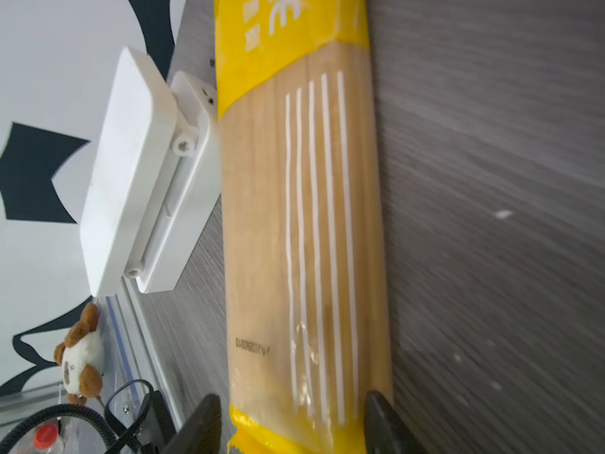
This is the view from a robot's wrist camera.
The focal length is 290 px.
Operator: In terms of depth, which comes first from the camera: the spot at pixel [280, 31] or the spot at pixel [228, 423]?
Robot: The spot at pixel [280, 31]
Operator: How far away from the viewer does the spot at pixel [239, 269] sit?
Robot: About 129 mm
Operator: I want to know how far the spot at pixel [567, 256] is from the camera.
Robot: About 76 mm
